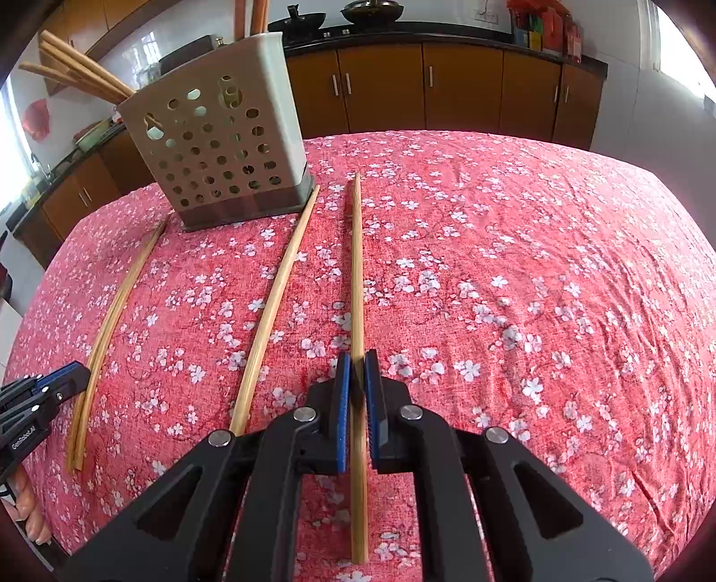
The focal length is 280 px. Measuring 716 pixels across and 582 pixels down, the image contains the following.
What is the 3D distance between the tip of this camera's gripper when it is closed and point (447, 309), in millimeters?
55

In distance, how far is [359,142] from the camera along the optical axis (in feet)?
0.928

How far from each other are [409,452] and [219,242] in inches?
7.97

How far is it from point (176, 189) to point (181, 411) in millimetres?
174

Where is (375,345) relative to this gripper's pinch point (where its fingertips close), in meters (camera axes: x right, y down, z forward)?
(0.008, -0.010, 0.005)

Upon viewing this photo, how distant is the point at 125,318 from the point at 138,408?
87mm

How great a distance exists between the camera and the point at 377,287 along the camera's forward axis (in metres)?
0.155

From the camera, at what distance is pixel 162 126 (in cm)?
13.5

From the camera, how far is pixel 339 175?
0.239 metres

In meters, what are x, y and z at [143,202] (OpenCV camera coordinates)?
(-0.307, -0.127, 0.293)

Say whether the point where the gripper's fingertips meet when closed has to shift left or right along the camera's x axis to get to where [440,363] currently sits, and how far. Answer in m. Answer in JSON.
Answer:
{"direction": "right", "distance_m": 0.038}

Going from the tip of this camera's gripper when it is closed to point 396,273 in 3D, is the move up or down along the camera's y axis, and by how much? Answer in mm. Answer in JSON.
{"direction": "up", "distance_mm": 47}

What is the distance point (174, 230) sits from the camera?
228 mm

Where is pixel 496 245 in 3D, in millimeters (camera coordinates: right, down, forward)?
(93, -30, 167)

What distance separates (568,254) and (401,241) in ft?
0.408

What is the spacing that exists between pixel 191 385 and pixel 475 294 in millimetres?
168

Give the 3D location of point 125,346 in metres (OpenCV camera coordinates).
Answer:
(-0.172, 0.041, 0.148)

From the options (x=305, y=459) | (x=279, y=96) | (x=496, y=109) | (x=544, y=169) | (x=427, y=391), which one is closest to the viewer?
(x=305, y=459)

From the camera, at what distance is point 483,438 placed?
0.062 metres

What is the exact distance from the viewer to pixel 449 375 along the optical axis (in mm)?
120

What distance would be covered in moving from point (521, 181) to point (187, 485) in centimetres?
30.1

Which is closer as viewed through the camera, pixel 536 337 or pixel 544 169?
pixel 536 337

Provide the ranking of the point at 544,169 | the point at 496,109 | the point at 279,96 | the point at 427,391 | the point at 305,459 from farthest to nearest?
1. the point at 496,109
2. the point at 544,169
3. the point at 279,96
4. the point at 427,391
5. the point at 305,459

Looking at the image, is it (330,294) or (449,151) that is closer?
(330,294)

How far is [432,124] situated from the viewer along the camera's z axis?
114.4 cm

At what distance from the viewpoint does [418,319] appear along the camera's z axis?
14.0 cm

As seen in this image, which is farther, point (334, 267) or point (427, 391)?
point (334, 267)
